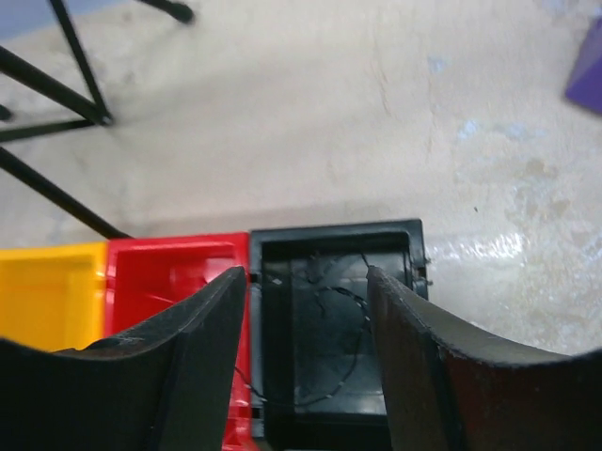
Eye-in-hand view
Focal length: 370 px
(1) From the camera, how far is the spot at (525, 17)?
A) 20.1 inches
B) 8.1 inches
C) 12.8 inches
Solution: C
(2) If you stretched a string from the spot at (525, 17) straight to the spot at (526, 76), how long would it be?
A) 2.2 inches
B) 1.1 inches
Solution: A
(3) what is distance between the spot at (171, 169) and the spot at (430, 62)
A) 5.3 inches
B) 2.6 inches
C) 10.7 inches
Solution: C
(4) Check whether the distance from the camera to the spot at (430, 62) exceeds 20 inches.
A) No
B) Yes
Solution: A
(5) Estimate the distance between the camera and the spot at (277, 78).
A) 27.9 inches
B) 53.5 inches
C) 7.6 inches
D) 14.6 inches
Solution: D
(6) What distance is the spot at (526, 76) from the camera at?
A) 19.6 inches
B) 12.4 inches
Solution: B
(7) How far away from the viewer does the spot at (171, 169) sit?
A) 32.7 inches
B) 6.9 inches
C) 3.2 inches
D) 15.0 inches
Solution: D
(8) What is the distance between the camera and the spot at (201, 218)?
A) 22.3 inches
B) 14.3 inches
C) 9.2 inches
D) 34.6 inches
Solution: B
